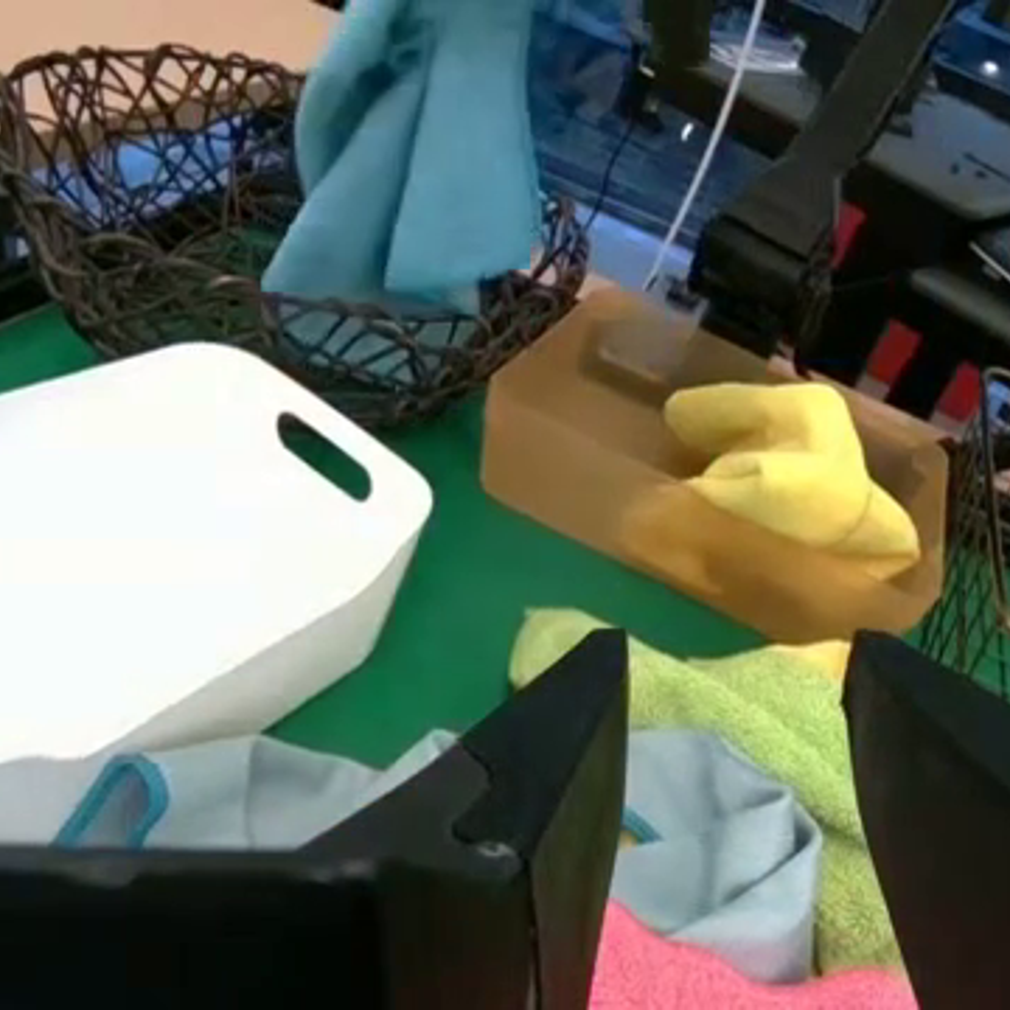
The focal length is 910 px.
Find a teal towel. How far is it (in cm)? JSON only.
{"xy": [416, 220], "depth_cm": 44.0}
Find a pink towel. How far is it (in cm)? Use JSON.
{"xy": [641, 966], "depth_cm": 22.4}
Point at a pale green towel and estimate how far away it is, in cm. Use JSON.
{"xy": [761, 697], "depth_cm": 35.0}
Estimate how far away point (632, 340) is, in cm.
61.8
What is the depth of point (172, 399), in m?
0.38
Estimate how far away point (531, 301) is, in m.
0.47
